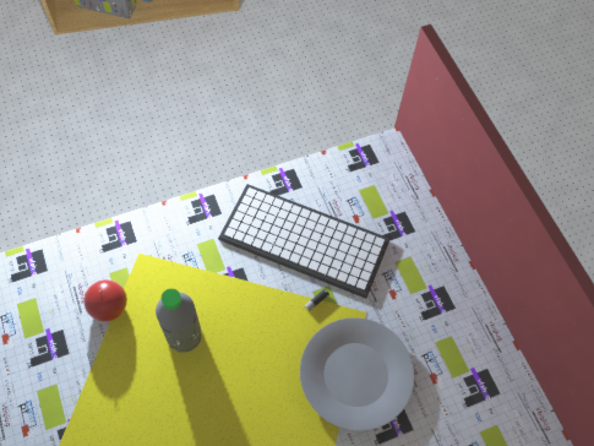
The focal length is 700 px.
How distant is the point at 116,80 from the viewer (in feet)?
7.88

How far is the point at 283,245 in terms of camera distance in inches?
51.64

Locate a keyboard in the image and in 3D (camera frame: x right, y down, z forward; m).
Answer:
[305, 240], at (0.016, 0.034, 1.317)

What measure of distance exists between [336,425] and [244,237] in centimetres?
38.7

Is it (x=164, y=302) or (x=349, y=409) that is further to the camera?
(x=349, y=409)

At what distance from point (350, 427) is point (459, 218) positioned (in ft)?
1.44

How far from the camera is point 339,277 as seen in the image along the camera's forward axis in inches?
50.55

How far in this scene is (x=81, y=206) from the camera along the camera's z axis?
2171 millimetres

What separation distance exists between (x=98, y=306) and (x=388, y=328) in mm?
506

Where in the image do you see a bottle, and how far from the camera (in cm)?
(179,320), 110.5 cm

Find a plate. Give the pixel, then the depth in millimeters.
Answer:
(357,374), 1213 millimeters

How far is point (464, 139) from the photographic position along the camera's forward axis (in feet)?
3.92

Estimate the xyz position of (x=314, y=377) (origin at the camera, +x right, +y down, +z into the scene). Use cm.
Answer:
(3.0, 26.7, 120.1)

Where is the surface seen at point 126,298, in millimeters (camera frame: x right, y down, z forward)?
(-300, 133, 1233)

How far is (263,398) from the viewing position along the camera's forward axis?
1.19m

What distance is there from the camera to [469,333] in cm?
125.9

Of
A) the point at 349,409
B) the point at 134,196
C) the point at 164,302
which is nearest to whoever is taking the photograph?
the point at 164,302

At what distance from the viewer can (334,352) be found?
4.036 ft

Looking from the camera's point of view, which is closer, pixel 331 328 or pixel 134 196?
pixel 331 328

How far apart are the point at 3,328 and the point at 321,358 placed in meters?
0.56
